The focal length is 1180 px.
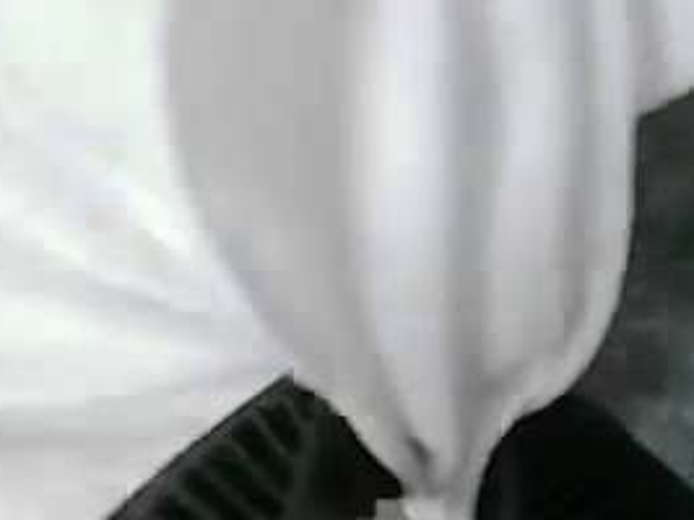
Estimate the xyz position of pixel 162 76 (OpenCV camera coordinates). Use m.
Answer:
(-0.017, -0.017, 0.110)

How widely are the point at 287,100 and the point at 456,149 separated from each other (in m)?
0.016

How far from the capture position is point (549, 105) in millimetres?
103

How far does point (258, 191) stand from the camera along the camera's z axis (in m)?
0.115

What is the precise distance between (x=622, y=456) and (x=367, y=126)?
39 mm

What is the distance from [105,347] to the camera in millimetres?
134

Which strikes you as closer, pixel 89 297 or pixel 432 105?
pixel 432 105

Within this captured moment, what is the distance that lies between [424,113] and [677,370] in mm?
42

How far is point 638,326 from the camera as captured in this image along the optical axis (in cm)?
12.2

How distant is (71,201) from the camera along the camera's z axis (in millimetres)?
120

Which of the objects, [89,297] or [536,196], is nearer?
[536,196]

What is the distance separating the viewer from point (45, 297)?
13.1 centimetres

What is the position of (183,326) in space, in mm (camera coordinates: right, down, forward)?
(-17, 7, 128)

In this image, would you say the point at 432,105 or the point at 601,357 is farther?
the point at 601,357

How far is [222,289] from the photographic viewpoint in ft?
0.402

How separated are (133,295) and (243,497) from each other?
30mm

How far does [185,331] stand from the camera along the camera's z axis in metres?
0.129

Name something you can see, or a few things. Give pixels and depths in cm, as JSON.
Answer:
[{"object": "white shirt", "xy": [152, 37], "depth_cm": 10.8}]
